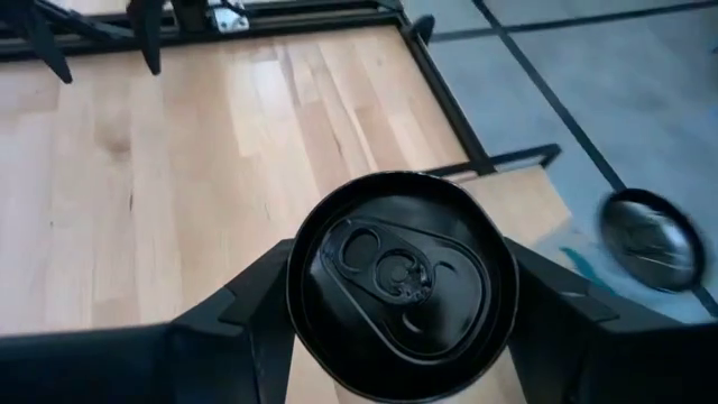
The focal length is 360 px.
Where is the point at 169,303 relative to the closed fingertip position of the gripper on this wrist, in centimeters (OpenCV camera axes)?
(-22.3, 9.8, 30.5)

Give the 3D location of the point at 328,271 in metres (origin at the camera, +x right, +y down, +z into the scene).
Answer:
(-0.007, 0.017, 0.087)

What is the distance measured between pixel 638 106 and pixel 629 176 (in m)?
0.50

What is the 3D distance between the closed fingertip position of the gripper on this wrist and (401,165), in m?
0.45

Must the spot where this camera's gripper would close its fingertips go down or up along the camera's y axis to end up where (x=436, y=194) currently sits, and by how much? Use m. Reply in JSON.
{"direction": "up", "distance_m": 0.020}

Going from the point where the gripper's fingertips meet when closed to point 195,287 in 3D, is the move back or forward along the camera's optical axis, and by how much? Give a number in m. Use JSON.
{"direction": "forward", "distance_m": 0.318}

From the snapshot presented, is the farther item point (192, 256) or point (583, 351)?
point (192, 256)

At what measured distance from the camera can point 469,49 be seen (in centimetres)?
197.0

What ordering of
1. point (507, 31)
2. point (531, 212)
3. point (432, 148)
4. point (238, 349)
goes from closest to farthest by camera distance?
point (238, 349) < point (531, 212) < point (432, 148) < point (507, 31)

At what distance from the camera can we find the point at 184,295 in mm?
421

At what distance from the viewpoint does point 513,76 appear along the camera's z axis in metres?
1.90

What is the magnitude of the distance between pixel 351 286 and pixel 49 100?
2.152 ft

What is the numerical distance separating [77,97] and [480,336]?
665 millimetres

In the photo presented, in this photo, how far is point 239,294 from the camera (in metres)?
0.07

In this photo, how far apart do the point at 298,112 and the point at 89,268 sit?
345 millimetres

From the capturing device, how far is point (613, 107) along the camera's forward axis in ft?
6.11

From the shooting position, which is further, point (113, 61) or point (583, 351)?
point (113, 61)

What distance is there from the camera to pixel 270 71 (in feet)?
2.00

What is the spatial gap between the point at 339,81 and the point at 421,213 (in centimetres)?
56.7

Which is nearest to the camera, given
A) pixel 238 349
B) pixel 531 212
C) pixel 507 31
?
pixel 238 349

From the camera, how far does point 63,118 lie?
0.52m

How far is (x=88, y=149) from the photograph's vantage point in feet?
1.64

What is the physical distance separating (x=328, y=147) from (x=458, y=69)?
1569 mm

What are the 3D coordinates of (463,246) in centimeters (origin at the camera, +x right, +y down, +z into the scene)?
(2.5, 1.1, 8.6)

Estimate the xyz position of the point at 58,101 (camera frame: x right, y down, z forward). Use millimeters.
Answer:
(-438, -146, 533)

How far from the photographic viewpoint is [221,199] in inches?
19.14

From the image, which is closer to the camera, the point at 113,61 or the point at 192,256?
the point at 192,256
